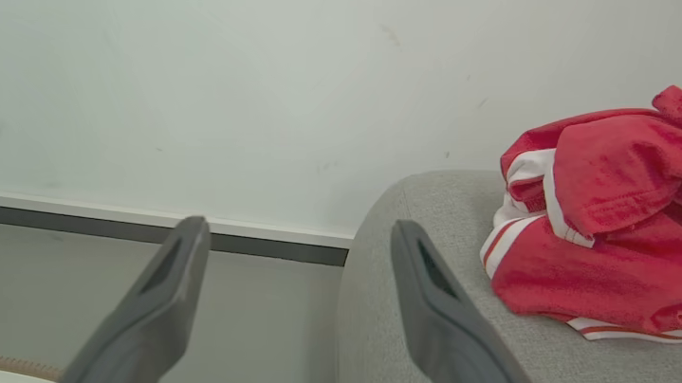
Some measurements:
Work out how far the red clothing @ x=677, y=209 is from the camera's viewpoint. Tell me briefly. The red clothing @ x=677, y=209 has a depth from the camera of 29.4 cm.
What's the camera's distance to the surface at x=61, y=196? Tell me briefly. The surface at x=61, y=196 is at a depth of 81.8 cm.
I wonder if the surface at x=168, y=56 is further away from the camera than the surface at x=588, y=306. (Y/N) Y
